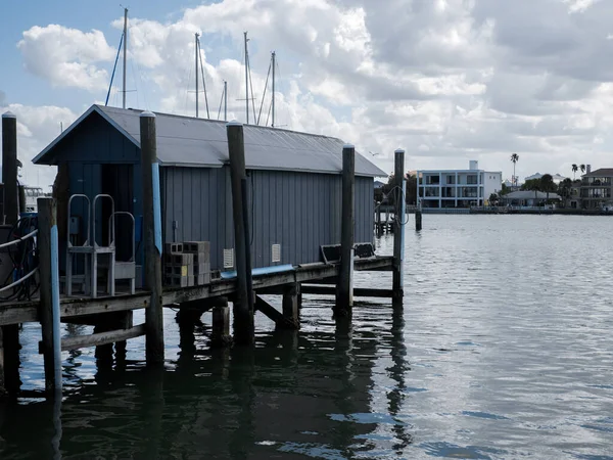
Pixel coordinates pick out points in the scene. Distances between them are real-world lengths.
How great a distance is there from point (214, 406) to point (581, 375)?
7.55m

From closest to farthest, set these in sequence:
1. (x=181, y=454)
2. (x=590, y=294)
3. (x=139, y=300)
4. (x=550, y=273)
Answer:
1. (x=181, y=454)
2. (x=139, y=300)
3. (x=590, y=294)
4. (x=550, y=273)

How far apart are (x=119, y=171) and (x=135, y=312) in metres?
9.14

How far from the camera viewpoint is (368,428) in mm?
13242

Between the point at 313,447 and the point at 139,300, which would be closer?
the point at 313,447

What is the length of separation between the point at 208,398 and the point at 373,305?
13217 mm

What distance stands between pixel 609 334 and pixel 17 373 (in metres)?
14.7

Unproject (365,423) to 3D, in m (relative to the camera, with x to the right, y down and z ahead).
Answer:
(0.92, 3.05, 13.50)

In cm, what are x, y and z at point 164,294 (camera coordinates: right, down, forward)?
(-262, 120, 1585)

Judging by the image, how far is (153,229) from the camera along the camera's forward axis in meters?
15.2

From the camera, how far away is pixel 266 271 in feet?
65.1

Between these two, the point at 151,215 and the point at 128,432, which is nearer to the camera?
the point at 128,432

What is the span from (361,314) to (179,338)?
671 cm

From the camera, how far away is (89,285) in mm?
14430

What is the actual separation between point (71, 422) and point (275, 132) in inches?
450

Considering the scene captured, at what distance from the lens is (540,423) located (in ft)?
44.6

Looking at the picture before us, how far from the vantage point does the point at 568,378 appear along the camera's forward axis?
55.1ft

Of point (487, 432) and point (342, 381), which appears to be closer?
point (487, 432)

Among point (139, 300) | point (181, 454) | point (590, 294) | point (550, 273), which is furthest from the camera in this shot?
point (550, 273)

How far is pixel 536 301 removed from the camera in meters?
29.6

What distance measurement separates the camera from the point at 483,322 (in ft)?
79.6

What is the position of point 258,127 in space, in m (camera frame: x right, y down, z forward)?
(-1.22, -2.64, 22.06)

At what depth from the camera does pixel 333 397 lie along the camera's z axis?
1507 cm
